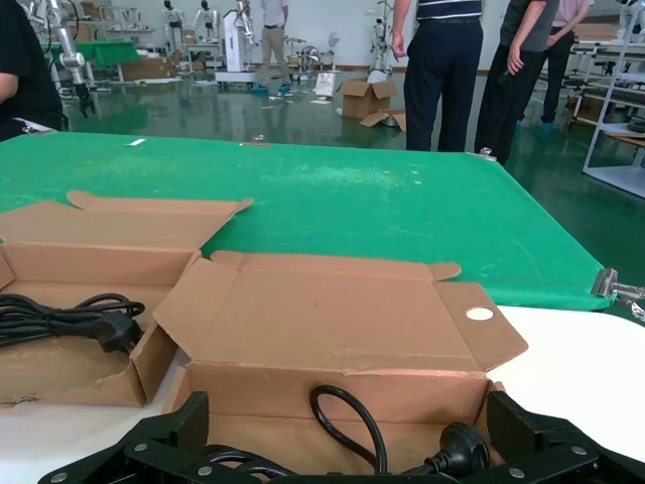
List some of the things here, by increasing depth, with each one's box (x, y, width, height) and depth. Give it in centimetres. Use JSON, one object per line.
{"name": "open brown cardboard box", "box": [155, 252, 372, 222], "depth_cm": 33.9}
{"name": "black power cable", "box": [0, 293, 145, 59], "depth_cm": 36.3}
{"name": "silver metal clamp", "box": [591, 268, 54, 54], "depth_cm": 45.8}
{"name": "open brown cardboard box", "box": [0, 192, 251, 214], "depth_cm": 46.2}
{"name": "green covered table", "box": [0, 133, 611, 178], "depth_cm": 65.3}
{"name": "white metal shelf rack", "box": [584, 35, 61, 163], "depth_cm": 272.2}
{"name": "open brown cardboard box", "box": [360, 109, 46, 23], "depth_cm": 372.7}
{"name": "open brown cardboard box", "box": [574, 22, 43, 19], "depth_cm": 382.6}
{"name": "open brown cardboard box", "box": [338, 78, 59, 42], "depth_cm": 384.8}
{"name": "green covered table", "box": [51, 41, 88, 28], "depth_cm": 545.3}
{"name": "open brown cardboard box", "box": [70, 23, 23, 19], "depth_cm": 570.4}
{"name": "open brown cardboard box", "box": [122, 55, 54, 26], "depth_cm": 606.0}
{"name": "open brown cardboard box", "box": [182, 29, 13, 15], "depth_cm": 621.0}

